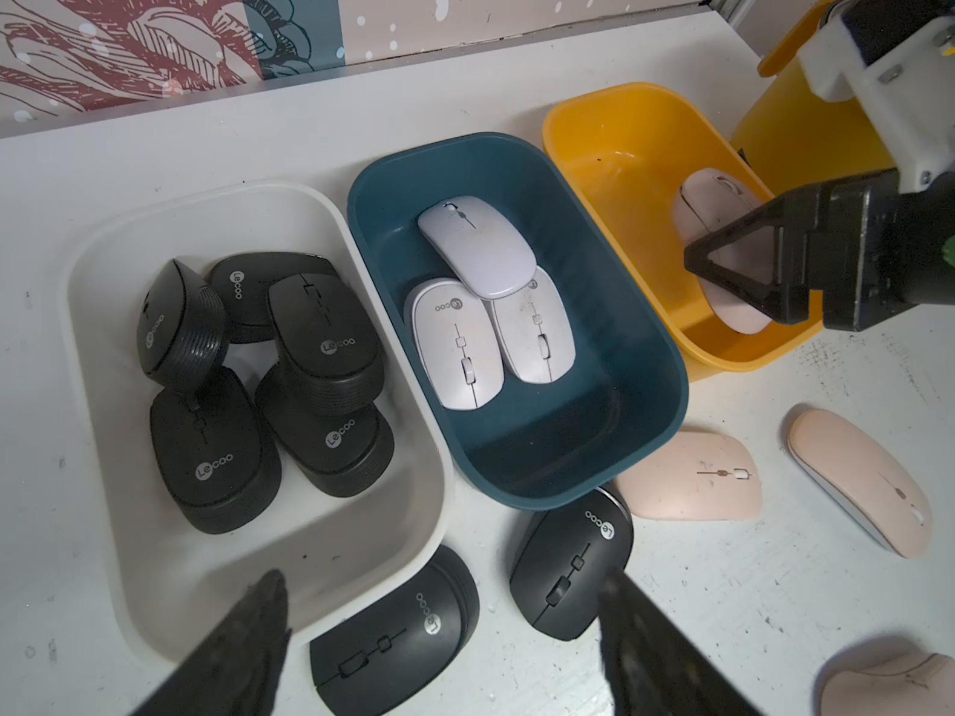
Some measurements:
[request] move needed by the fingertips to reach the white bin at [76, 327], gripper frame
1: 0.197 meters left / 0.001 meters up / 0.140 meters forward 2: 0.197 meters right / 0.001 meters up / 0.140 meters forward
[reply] 1
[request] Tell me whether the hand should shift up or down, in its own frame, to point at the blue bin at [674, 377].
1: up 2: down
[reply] 2
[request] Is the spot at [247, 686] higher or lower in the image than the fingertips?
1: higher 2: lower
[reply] 2
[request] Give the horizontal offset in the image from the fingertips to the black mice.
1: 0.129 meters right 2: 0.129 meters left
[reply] 2
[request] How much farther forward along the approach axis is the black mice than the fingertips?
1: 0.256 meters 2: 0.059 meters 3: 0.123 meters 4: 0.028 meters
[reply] 3
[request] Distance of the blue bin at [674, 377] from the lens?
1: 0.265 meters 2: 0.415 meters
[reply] 1
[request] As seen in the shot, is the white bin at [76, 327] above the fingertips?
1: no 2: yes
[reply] 2
